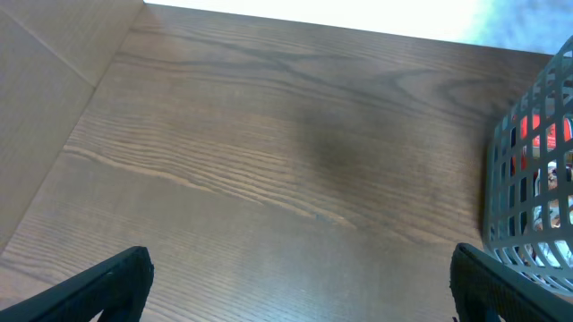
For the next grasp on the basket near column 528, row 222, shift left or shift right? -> right
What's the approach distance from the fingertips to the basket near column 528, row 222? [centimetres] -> 14.3
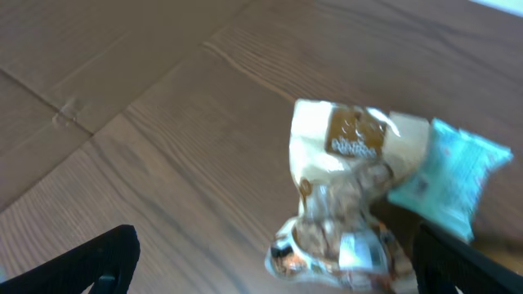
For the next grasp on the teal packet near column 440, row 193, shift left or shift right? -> right
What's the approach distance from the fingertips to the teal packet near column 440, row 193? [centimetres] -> 17.2
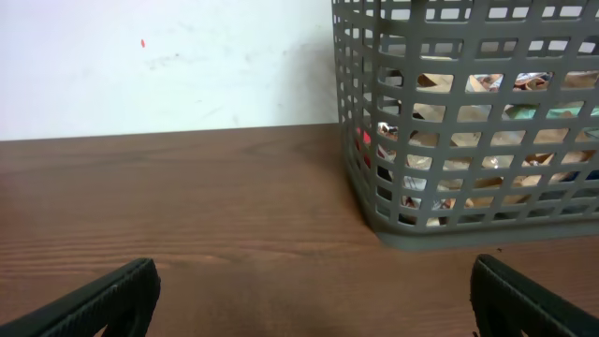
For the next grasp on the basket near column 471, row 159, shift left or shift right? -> right
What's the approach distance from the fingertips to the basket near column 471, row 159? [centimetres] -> 16.4
